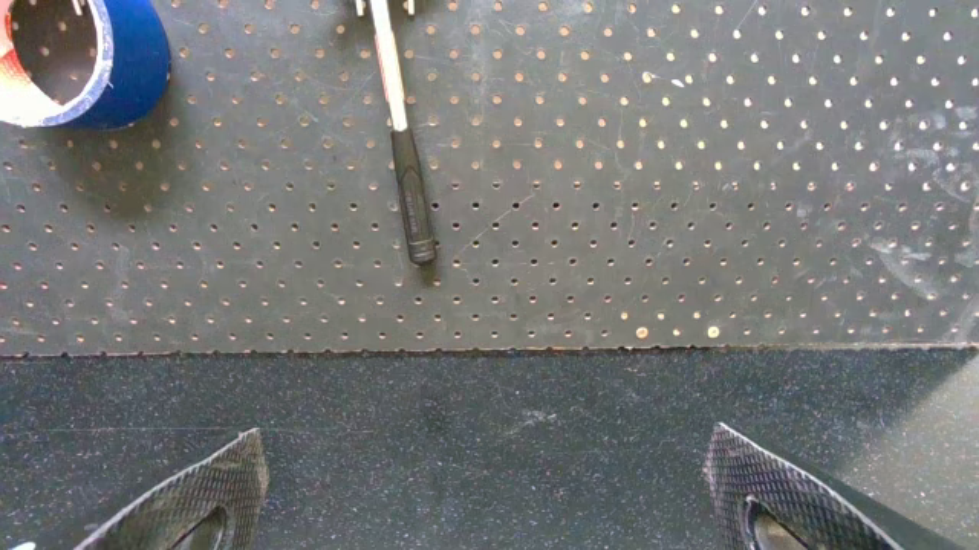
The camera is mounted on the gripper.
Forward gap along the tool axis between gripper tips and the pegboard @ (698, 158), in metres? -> 0.239 m
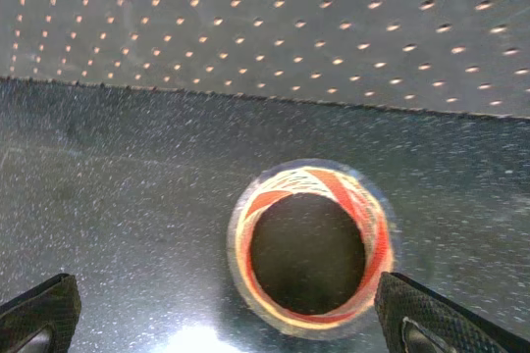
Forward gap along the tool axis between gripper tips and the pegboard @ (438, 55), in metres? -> 0.131 m
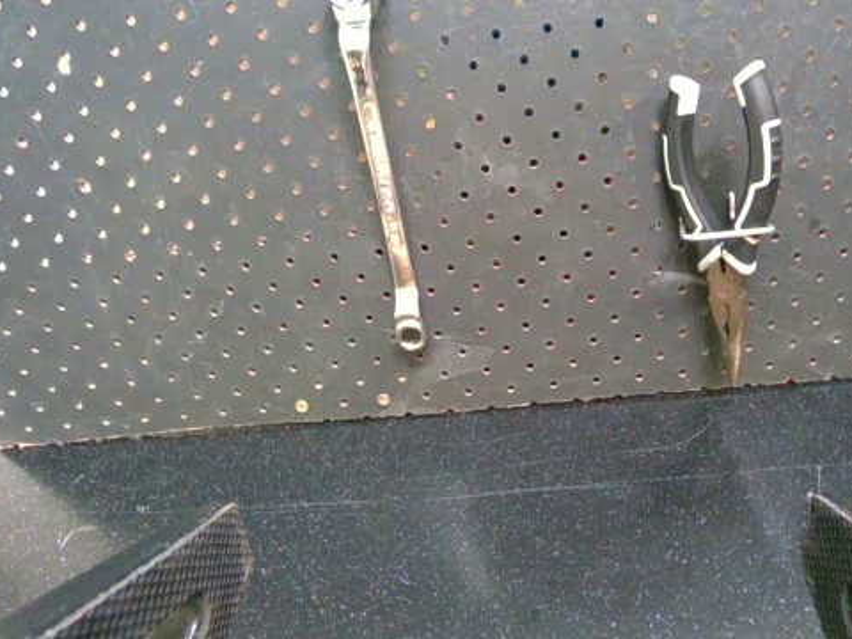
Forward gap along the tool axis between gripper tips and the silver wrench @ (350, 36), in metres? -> 0.223 m
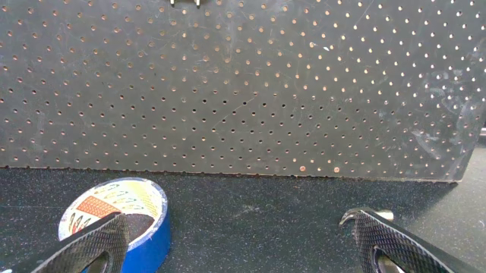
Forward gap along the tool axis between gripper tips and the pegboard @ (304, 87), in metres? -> 0.239 m
